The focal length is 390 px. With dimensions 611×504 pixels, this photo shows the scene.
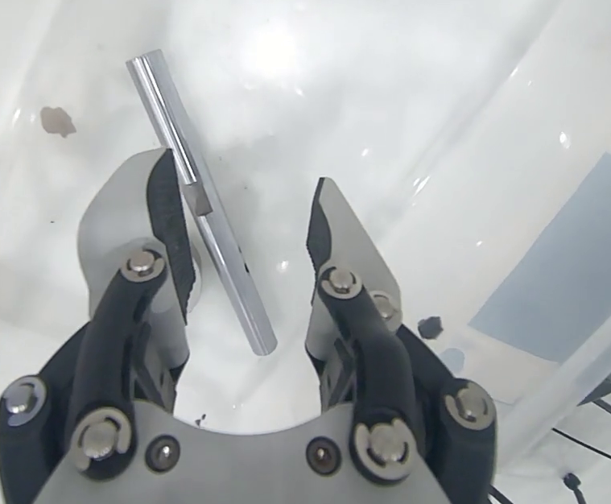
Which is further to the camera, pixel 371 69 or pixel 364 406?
pixel 371 69

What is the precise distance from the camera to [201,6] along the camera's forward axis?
127 mm

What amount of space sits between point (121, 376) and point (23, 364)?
0.542 ft

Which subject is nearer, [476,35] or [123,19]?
[123,19]

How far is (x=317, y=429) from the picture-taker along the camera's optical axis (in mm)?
70

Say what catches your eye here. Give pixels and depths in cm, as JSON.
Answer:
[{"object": "shiny metal rod", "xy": [199, 192], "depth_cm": 15.9}]

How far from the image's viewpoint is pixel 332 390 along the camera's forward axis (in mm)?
89

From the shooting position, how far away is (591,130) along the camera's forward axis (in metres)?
0.206

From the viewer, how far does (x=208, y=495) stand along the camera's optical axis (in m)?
0.060

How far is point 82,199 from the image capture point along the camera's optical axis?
14.9 cm

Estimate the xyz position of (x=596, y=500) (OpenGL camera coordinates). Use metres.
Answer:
(1.271, -1.089, -2.020)

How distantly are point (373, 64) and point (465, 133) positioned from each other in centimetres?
5.8

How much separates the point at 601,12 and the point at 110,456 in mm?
243

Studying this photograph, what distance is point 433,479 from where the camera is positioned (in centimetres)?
6.7

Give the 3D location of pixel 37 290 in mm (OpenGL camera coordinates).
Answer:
(-124, -21, -164)

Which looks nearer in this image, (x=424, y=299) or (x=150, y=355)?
(x=150, y=355)

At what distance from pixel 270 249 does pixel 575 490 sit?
2.308 m

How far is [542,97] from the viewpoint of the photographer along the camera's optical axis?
0.190 metres
